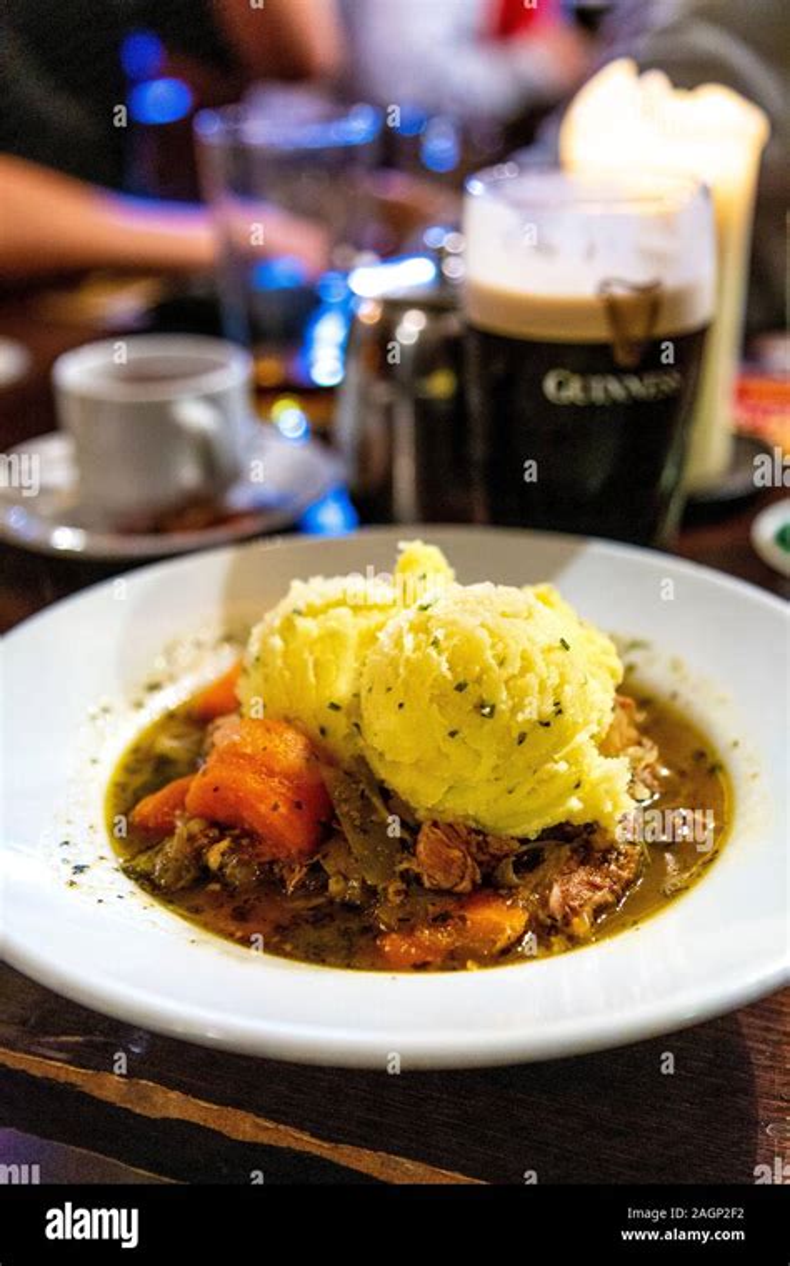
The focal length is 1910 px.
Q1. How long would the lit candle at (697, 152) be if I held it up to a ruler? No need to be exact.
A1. ~0.17 m

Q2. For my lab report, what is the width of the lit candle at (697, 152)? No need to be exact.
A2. ~0.08 m

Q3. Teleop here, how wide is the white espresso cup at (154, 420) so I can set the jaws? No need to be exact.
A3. ~0.08 m

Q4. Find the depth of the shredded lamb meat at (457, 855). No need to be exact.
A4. ~0.57 m

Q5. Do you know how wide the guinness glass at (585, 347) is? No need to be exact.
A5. ~0.09 m

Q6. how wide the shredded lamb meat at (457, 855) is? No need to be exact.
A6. ~0.02 m

